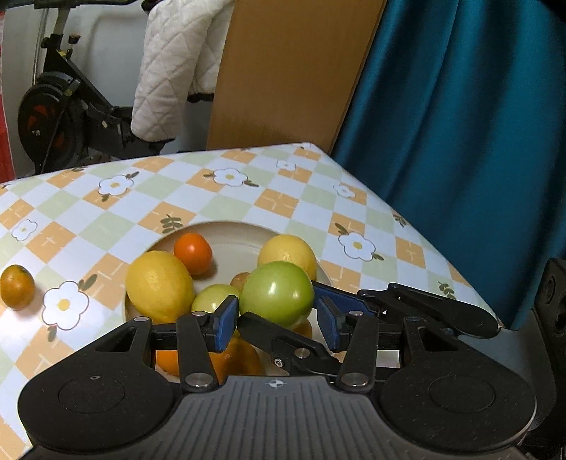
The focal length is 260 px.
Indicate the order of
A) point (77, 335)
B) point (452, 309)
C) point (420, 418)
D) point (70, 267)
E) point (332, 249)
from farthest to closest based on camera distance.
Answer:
point (332, 249)
point (70, 267)
point (77, 335)
point (452, 309)
point (420, 418)

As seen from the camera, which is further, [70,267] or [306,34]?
[306,34]

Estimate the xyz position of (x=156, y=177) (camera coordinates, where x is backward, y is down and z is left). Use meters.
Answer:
(-0.367, -0.095, 0.186)

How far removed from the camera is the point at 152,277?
18.4cm

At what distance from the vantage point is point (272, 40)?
456 millimetres

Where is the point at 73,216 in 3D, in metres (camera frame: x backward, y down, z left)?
(-0.267, -0.031, 0.264)

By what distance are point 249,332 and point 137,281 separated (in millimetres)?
108

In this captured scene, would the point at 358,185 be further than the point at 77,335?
Yes

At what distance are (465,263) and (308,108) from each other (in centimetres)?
48.8

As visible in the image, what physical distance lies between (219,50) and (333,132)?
1.348 feet

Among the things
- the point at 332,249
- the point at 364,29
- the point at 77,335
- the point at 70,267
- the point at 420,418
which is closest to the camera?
the point at 420,418

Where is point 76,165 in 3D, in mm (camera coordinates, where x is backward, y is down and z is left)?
(-953, -351, 956)

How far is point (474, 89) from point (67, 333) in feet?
2.275

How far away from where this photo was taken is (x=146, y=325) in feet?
0.286

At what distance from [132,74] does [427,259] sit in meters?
1.357

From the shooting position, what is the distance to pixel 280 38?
1.485ft

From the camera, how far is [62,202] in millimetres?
276

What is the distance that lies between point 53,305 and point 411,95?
706mm

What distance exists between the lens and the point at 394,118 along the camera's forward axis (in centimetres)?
52.9

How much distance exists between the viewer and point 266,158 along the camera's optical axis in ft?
1.640

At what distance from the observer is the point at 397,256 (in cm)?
37.1

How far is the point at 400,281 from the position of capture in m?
0.331

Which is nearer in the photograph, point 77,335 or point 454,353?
point 454,353
